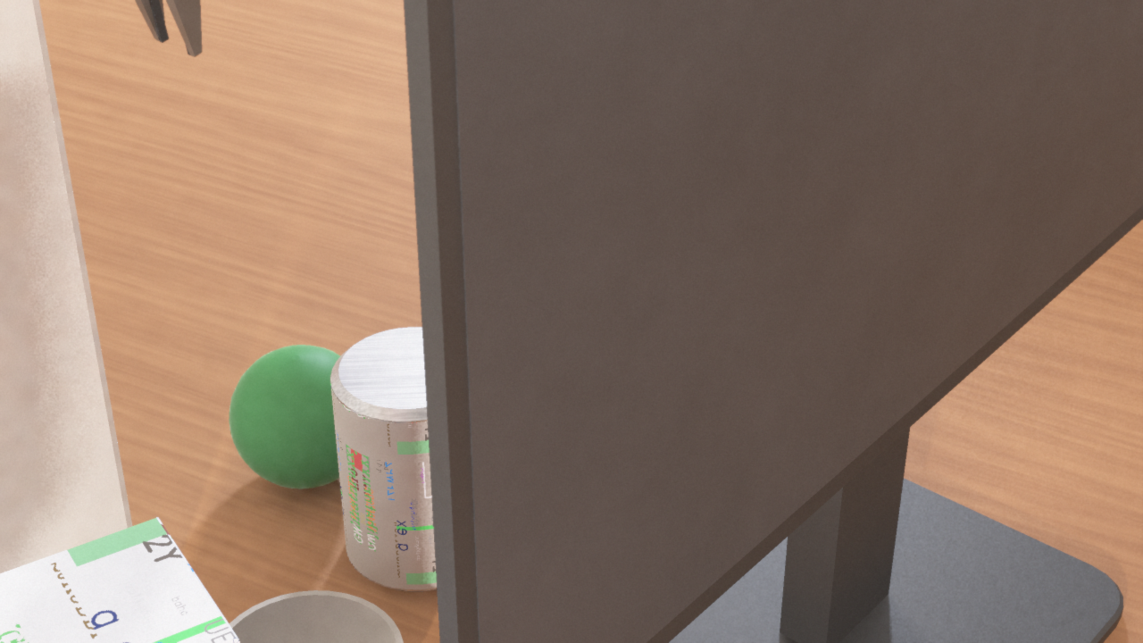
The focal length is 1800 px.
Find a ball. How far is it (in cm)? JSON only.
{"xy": [287, 417], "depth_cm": 89.0}
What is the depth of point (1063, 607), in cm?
84.7
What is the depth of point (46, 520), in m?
0.742
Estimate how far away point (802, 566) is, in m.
0.804
